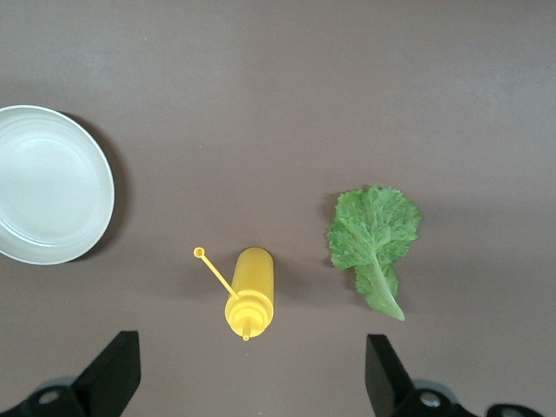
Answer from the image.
Which way to the glossy yellow squeeze bottle at x=250, y=295 from the tool tip, left or right? Left
Quick one: fingertip distance to the leaf at x=374, y=241? [millimeters] No need to be exact. About 342 mm
How far must you still advance to be level with the glossy yellow squeeze bottle at x=250, y=295? [millimeters] No need to be exact. About 210 mm
